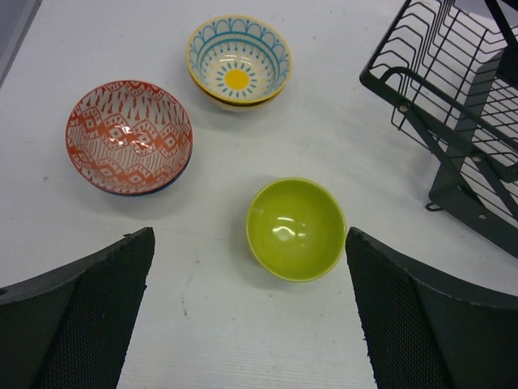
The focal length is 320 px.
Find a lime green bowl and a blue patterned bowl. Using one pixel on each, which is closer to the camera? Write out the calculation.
Lime green bowl: at (295, 220), depth ≈ 37.3 cm
Blue patterned bowl: at (238, 57), depth ≈ 41.2 cm
Comparison: 37.3 < 41.2
Answer: lime green bowl
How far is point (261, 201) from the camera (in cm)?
34.5
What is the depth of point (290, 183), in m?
0.347
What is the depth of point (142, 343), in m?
0.323
